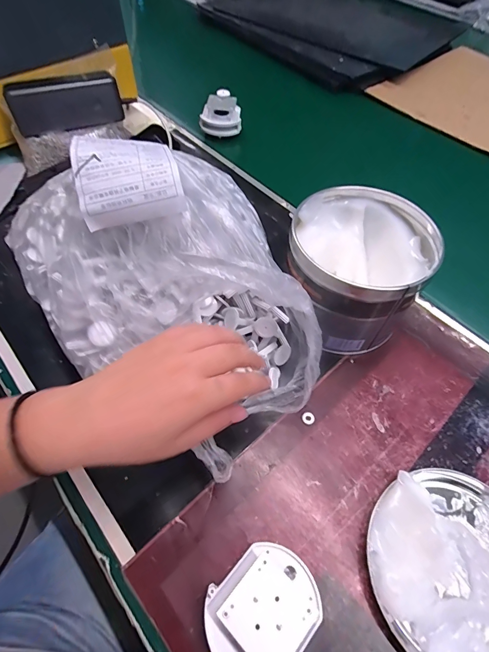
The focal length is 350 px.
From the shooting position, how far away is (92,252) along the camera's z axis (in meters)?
0.266

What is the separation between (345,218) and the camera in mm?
345

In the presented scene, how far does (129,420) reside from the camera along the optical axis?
0.671 ft

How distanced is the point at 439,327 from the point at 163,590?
34.6 centimetres

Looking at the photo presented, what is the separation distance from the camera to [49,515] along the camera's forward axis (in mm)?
472

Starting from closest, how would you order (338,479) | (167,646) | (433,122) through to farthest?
(167,646) < (338,479) < (433,122)

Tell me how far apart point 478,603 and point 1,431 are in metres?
0.334

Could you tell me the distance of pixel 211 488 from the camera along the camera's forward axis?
274mm

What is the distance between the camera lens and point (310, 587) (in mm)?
223

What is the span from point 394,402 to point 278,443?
0.116 m

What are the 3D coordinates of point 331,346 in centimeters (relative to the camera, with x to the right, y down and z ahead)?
(8.5, 2.0, 34.0)

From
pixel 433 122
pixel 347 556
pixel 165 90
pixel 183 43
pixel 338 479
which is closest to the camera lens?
pixel 347 556

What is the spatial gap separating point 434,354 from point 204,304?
23.7 centimetres

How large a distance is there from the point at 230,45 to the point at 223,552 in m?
1.070

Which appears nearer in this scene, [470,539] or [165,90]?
[470,539]

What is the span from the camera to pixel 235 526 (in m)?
0.261

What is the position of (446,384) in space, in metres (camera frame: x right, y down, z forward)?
(0.193, 0.056, 0.333)

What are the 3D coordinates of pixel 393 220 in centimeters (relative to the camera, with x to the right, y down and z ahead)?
(14.3, -10.1, 33.3)

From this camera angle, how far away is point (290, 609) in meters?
0.202

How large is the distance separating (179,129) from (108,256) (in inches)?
15.17

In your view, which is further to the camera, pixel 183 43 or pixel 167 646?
pixel 183 43

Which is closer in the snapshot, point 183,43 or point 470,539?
point 470,539

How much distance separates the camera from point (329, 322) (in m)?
0.349
